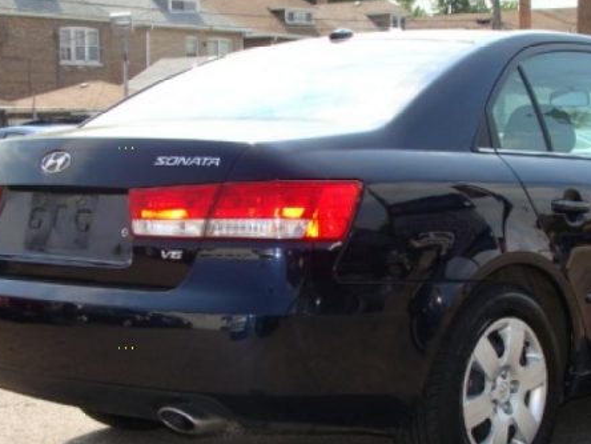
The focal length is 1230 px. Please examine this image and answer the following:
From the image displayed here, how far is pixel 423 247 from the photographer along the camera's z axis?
3.83m

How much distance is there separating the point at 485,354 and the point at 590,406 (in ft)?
6.22

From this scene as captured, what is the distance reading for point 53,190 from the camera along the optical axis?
4006 mm

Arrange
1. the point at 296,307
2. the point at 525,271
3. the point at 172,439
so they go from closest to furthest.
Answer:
the point at 296,307, the point at 525,271, the point at 172,439

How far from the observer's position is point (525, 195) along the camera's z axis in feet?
13.9

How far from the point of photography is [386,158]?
3.83m

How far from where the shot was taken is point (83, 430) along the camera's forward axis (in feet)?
17.4

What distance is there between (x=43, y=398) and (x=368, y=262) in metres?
1.15

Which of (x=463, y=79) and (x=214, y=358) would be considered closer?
(x=214, y=358)

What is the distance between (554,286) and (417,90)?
87 cm

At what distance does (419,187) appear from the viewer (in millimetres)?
3868

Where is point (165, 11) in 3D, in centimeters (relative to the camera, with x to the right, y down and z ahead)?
(-659, -1072, 6431)

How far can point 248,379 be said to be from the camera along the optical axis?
3564 millimetres

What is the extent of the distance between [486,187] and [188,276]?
1078 millimetres

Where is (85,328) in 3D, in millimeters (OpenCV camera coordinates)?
(-628, 321, 3753)

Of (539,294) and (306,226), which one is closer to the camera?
(306,226)

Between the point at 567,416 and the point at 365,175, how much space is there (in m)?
2.29

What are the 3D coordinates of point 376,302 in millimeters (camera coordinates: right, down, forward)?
(242, 240, 3696)

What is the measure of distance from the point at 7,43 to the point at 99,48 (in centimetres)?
524

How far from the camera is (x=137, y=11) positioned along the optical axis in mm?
62944

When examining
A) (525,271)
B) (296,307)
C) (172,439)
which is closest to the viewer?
(296,307)

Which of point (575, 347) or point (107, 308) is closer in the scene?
point (107, 308)

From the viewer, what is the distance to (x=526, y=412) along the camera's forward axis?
424cm
